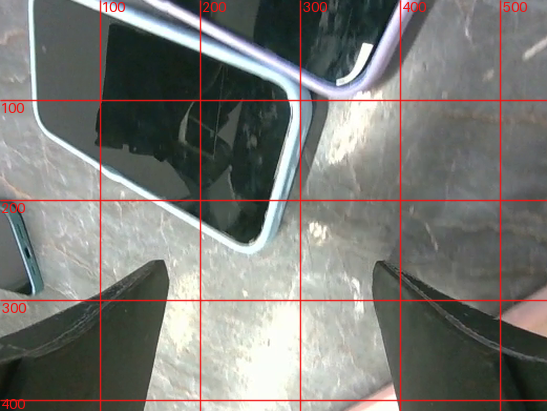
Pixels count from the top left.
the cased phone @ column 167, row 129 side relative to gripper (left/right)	left
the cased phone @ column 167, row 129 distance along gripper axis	5.8 cm
